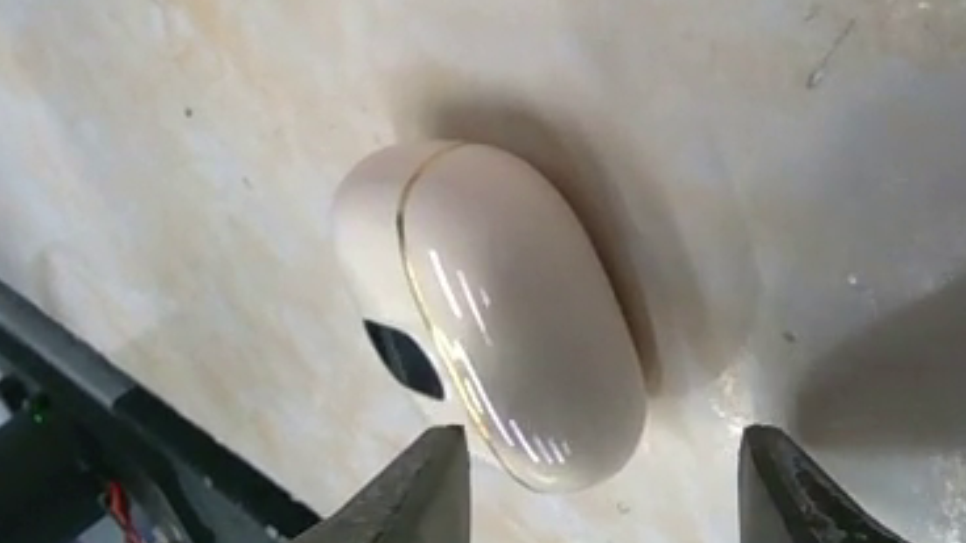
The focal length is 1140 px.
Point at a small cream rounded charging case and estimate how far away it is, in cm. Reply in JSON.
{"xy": [460, 242], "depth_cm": 14.1}
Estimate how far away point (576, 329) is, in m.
0.147
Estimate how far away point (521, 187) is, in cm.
14.4
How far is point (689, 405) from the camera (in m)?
0.163
